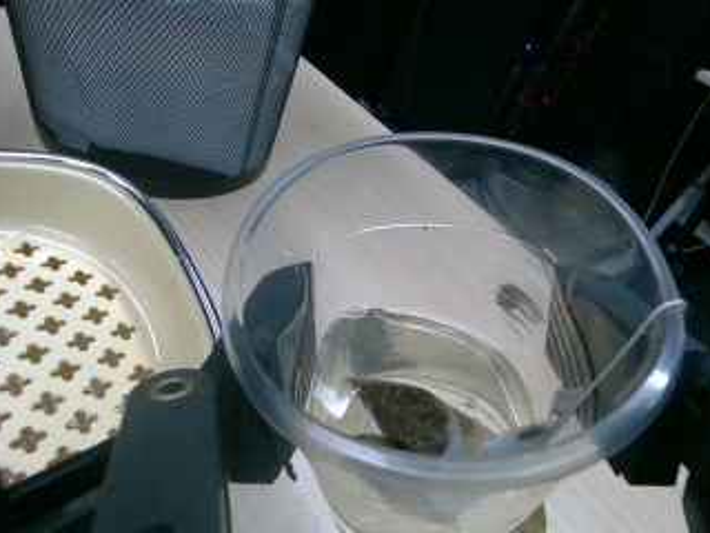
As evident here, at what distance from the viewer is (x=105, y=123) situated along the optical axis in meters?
0.342

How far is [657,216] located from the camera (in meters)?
1.869

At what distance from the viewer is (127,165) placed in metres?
0.369

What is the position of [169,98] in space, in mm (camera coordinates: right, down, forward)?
(-125, -114, 336)

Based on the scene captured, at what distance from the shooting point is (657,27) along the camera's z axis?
146.2 centimetres

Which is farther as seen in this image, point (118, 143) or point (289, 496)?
point (118, 143)

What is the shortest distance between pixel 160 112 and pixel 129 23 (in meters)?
0.060

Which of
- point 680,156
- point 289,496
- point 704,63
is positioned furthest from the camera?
point 680,156

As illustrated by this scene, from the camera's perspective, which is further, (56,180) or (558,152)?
(558,152)

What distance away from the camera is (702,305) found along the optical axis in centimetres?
94.9

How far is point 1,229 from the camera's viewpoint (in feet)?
0.619

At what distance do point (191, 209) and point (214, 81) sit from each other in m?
0.101

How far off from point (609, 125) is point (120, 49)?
1667 millimetres

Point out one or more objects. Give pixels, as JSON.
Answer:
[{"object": "cup", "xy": [453, 323]}, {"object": "tea bag", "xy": [404, 414]}, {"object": "cream bowl", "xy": [21, 323]}]

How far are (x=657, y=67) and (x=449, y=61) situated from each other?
0.665 m

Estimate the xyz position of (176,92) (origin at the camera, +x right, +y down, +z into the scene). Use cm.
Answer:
(-12.0, -11.8, 33.3)

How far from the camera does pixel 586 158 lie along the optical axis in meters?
1.658

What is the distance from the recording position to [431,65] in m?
1.695
